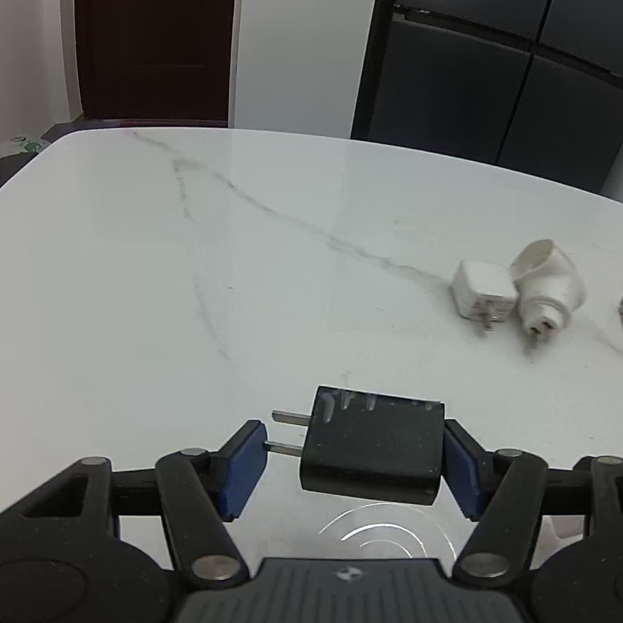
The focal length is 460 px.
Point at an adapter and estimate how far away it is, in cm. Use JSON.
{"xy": [548, 289], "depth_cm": 30.7}
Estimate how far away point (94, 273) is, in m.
0.302
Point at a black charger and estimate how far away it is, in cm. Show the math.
Pixel: (373, 451)
Opposite edges: (306, 437), (442, 455)
Size in pixels = √((442 - 306)² + (455 - 437)²) = 137 px
Physical size ≈ 4.1 cm
Depth = focal length · physical size / size in pixels = 460 · 4.1 / 137 = 13.8 cm
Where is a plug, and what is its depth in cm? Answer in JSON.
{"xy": [483, 295], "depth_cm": 31.0}
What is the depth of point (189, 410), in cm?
24.1
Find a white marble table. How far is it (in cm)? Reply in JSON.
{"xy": [110, 307], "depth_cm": 28.3}
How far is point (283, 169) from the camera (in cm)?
43.6
